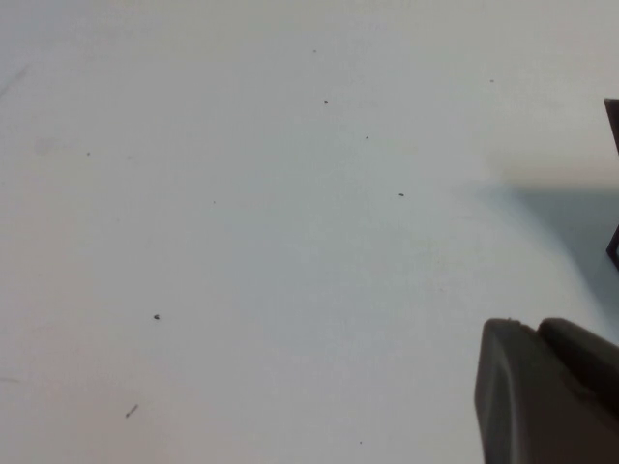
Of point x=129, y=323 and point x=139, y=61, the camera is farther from point x=139, y=61.
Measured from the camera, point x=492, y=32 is 55.4 cm away.
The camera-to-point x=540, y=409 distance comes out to 7.1 cm.
